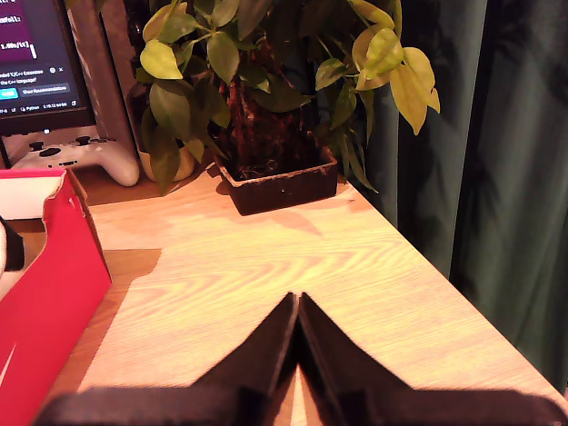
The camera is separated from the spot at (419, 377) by 262 millimetres.
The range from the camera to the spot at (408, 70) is 357 millimetres.
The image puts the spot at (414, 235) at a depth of 719 millimetres.
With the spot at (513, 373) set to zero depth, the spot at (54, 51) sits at 118 millimetres.
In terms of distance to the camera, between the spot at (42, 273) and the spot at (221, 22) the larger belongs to the spot at (221, 22).
